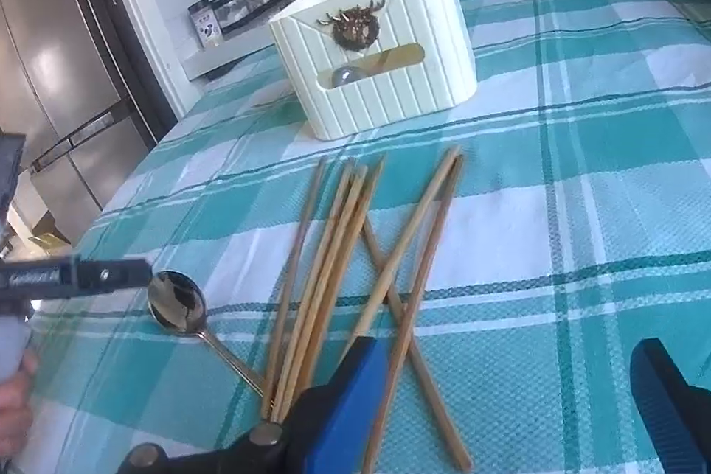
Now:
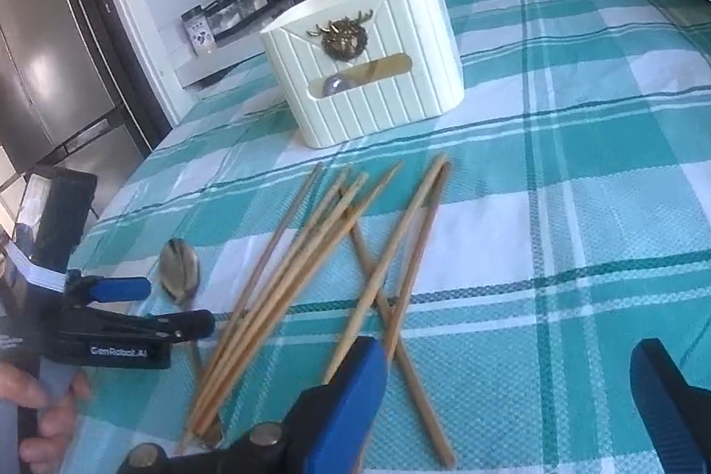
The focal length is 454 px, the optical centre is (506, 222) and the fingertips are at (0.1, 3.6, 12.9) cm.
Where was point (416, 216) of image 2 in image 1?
[429, 210]
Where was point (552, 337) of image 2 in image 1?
[573, 336]
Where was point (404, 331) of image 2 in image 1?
[417, 329]
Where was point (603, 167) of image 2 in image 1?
[622, 161]
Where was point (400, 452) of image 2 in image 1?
[413, 456]
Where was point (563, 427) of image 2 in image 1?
[585, 430]
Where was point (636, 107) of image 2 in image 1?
[654, 101]
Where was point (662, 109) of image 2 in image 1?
[680, 103]
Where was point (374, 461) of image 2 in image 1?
[386, 466]
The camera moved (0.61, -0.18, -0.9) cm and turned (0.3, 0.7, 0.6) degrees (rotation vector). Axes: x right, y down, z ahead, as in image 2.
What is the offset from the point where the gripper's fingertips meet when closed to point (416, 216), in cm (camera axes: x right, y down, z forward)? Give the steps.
Match in image 1: (429, 210)
Lens distortion: small
Corrected for the turn = (429, 210) rotated by (-0.3, -0.7, -0.6) degrees = (423, 213)
Disparity in x = 423 - 416 = 7 px, too small to triangulate
Depth ≈ 29.1 cm
Right of the camera = (x - centre x) × depth / focal length = (416 - 506) × 29.1 / 454 = -5.8 cm
Down from the camera = (y - centre y) × depth / focal length = (216 - 222) × 29.1 / 454 = -0.4 cm
Offset = (right, down, depth) - fingertips = (-5.8, -0.4, 29.1) - (0.1, 3.6, 12.9) = (-5.9, -4.0, 16.2) cm
Would closing now pinch that exact spot? no
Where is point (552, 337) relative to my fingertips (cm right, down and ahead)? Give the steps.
Match in image 1: (573, 336)
Lens distortion: small
Corrected for the turn = (573, 336) rotated by (-0.3, -0.7, -0.6) degrees = (569, 338)
Disparity in x = 569 - 552 = 17 px
Pixels from centre = 569 - 506 = 63 px
Depth = (focal length × move right - pixels from centre × move ahead) / disparity = (454 × 0.61 - 63 × (-0.9)) / 17 = (276.94 - (-56.7)) / 17 = 333.64 / 17 = 19.6 cm
Right of the camera ≈ 2.1 cm
Down from the camera ≈ 5.1 cm
Offset = (right, down, depth) - fingertips = (2.1, 5.1, 19.6) - (0.1, 3.6, 12.9) = (2.0, 1.5, 6.7) cm
Would closing now pinch that exact spot? no
